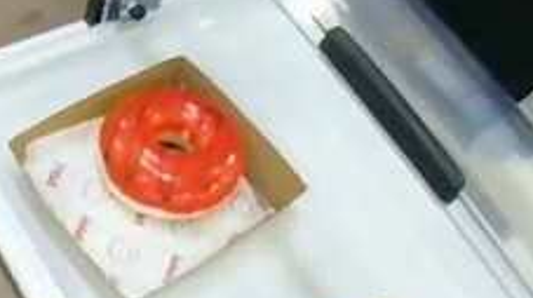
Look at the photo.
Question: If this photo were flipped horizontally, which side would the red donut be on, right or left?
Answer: right

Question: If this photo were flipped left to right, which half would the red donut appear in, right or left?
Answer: right

